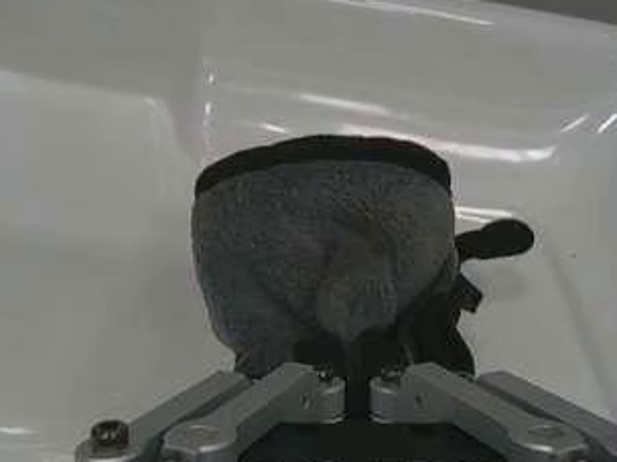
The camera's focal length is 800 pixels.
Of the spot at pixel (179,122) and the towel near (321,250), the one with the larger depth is the spot at pixel (179,122).
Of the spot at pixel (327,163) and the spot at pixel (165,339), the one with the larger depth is the spot at pixel (165,339).
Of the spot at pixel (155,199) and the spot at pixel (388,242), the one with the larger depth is the spot at pixel (155,199).
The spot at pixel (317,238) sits 21.0 cm from the camera.
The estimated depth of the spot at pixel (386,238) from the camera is 20.8 cm.
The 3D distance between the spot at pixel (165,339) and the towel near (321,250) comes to 11.5 cm.
